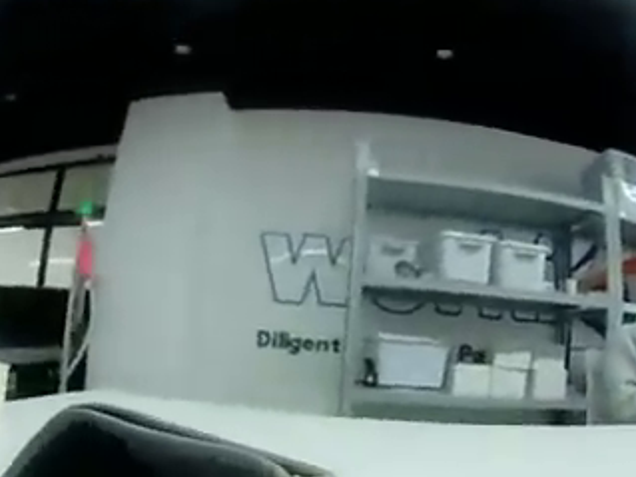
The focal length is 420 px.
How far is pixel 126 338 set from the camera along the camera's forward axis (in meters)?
2.486

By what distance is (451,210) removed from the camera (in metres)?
2.647

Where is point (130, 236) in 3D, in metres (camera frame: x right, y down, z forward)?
(-1.249, -0.051, 2.651)

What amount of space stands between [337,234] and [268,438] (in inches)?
85.06

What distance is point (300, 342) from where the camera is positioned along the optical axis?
8.565 feet

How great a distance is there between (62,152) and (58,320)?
5.162ft

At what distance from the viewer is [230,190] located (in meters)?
2.834

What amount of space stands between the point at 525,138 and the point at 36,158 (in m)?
4.288

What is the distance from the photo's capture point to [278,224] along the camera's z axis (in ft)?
9.170

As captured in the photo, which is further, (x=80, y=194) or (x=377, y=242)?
(x=80, y=194)

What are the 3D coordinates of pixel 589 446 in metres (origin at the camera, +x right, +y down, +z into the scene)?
(0.563, 0.382, 0.650)

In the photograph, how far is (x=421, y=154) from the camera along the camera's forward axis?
2910 mm

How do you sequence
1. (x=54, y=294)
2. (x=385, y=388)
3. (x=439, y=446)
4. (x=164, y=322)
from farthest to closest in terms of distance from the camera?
(x=54, y=294), (x=164, y=322), (x=385, y=388), (x=439, y=446)

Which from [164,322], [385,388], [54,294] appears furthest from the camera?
[54,294]

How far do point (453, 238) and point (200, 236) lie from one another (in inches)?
62.20

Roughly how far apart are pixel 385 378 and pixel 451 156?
5.392ft

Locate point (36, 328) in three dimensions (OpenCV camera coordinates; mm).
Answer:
(-2383, 656, 2953)

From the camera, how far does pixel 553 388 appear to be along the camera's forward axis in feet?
6.981

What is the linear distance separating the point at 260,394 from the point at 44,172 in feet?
9.863

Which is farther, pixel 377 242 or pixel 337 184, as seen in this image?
pixel 337 184

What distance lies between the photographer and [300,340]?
2.614m

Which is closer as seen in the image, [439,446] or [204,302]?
[439,446]

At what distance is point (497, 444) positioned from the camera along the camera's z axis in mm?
696
